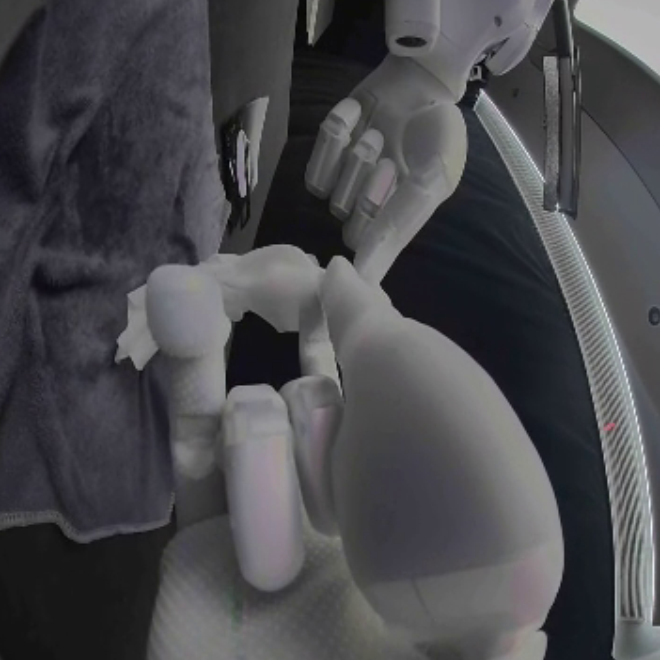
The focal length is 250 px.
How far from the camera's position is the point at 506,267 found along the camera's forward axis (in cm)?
107.6

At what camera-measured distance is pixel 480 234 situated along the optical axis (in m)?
1.134

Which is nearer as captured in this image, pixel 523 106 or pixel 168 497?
pixel 168 497

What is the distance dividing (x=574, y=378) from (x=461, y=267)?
0.770 m

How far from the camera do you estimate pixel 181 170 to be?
0.187 metres

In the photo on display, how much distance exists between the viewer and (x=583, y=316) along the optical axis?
941 mm

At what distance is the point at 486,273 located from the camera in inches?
40.94

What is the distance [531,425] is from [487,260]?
662mm

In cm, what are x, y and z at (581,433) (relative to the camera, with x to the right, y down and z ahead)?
(121.2, 37.7, 78.5)

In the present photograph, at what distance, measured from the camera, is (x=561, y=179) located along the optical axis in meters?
0.436

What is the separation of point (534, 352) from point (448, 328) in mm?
484

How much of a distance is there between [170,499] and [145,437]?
0.058 m

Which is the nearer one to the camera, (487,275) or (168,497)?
(168,497)

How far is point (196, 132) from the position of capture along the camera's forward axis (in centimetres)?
19.6

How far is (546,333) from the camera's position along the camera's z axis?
0.958 m

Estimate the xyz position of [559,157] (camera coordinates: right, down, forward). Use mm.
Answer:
(557, -377, 420)

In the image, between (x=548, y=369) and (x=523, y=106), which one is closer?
(x=548, y=369)
